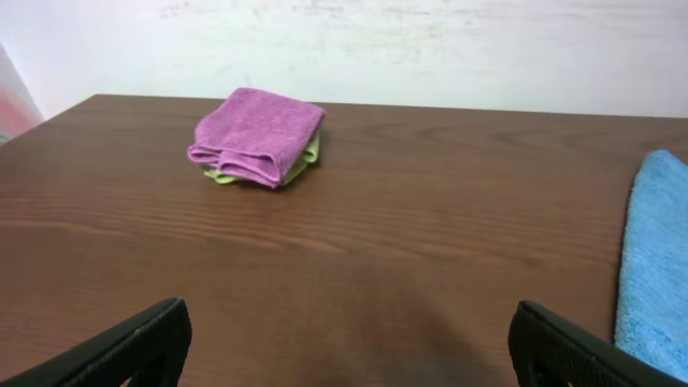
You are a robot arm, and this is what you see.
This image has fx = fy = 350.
Question: Left of the end effector or right of it, where's the purple cloth near (254, 134)?
Answer: left

Question: Would moving the gripper 59cm in its pointing direction leave it still before the green cloth near (309, 156)? Answer yes or no.
Answer: no

Question: Please estimate how far the purple cloth near (254, 134) lies ahead of the gripper tips along its pointing axis.
Answer: 31.6cm

Question: How far across, left or right, is the green cloth near (309, 156) from the jaws?
Answer: 4.6cm to the left

